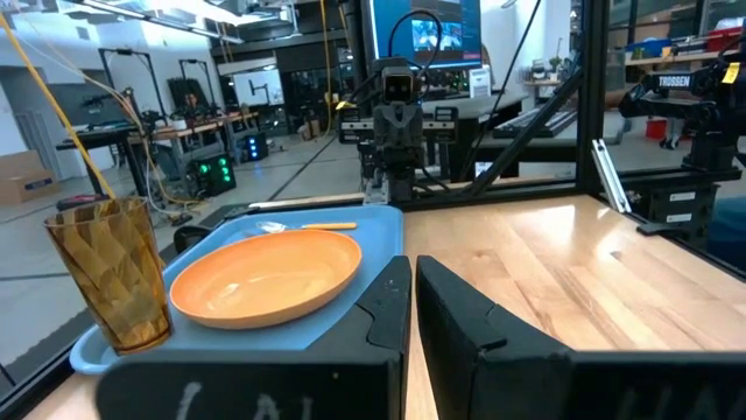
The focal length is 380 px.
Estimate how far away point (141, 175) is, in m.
4.563
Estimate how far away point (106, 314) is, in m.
0.390
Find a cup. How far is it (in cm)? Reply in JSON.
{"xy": [107, 272], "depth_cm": 37.6}
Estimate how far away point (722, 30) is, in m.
3.795
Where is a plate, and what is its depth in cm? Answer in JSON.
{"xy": [268, 272], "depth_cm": 56.0}
